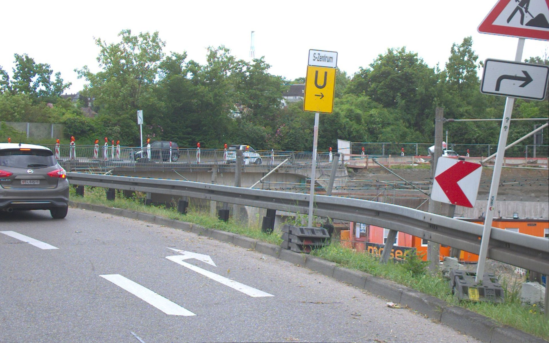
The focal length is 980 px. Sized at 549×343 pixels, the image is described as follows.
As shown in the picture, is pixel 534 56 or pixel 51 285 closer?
pixel 534 56

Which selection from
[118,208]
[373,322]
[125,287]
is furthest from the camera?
[118,208]

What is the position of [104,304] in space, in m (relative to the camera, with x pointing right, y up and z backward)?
(-1.63, -1.31, -9.49)

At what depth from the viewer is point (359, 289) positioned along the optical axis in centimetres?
1069

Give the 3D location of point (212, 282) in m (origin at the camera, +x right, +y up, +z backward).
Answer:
(-0.67, -1.28, -11.01)

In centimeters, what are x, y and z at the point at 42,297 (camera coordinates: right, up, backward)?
(-233, -130, -991)

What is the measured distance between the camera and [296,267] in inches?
496

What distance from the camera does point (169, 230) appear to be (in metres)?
17.6

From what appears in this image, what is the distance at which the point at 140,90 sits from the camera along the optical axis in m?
79.8

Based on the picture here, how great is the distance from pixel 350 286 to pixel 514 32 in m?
3.58

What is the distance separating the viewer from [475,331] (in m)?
7.96

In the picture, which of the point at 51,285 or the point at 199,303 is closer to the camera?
the point at 199,303

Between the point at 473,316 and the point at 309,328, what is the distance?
1.39 meters

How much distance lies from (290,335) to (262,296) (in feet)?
7.15

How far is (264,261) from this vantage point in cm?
1305

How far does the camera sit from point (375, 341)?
25.6 feet

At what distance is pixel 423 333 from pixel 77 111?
2838 inches

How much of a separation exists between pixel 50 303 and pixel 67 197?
31.5 feet

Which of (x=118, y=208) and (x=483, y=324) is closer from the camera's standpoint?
(x=483, y=324)

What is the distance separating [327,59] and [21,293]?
5.15 meters

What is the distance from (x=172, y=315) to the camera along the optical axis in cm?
889

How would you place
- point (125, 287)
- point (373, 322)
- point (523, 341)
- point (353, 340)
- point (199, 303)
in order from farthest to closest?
point (125, 287) → point (199, 303) → point (373, 322) → point (353, 340) → point (523, 341)

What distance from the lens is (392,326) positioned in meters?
8.43
